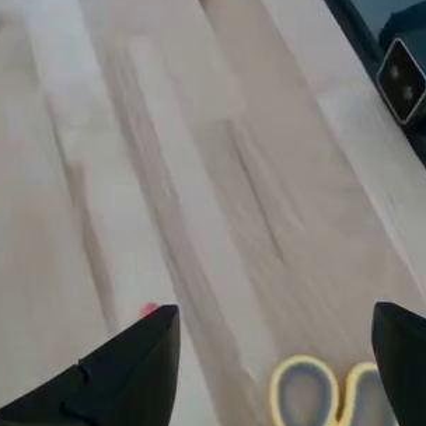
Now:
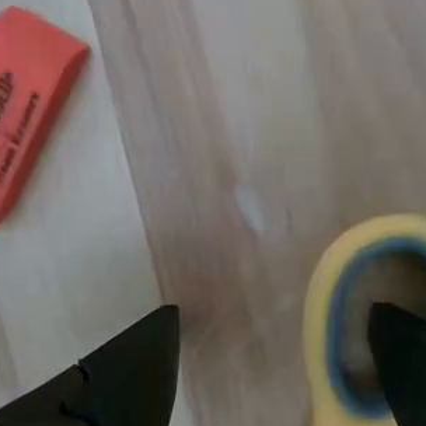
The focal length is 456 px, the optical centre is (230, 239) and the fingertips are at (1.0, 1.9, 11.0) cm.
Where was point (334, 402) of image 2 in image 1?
out of view
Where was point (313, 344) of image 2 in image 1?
[276, 415]
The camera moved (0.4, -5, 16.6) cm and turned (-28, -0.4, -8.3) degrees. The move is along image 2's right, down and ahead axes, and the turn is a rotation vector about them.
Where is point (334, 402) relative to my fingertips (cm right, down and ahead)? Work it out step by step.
Match in image 1: out of view, so can't triangulate
Depth by eye ≈ 10.3 cm
Right of the camera = (x - centre x) · depth / focal length = (334 - 230) · 10.3 / 456 = 2.3 cm
Down from the camera = (y - centre y) · depth / focal length = (402 - 239) · 10.3 / 456 = 3.7 cm
Offset = (right, down, depth) - fingertips = (2.3, 3.7, 10.3) - (1.0, 1.9, 11.0) = (1.3, 1.8, -0.7) cm
Between the fingers? maybe
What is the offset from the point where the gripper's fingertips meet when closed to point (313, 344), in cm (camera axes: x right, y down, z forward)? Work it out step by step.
Match in image 1: (276, 415)
Lens distortion: small
Without the rotation = (276, 415) rotated by (28, 0.4, 8.3) degrees = (268, 189)
Shift in y = 189 - 344 = -155 px
Pixels from centre = 189 - 239 = -50 px
Depth = (focal length · move down - pixels from centre · move ahead) / shift = (456 · (-5) - (-50) · 16.6) / (-155) = (-2280 - (-830)) / (-155) = -1450 / (-155) = 9.4 cm
Right of the camera = (x - centre x) · depth / focal length = (313 - 230) · 9.4 / 456 = 1.7 cm
Down from the camera = (y - centre y) · depth / focal length = (344 - 239) · 9.4 / 456 = 2.2 cm
Offset = (right, down, depth) - fingertips = (1.7, 2.2, 9.4) - (1.0, 1.9, 11.0) = (0.7, 0.3, -1.6) cm
Between the fingers? yes
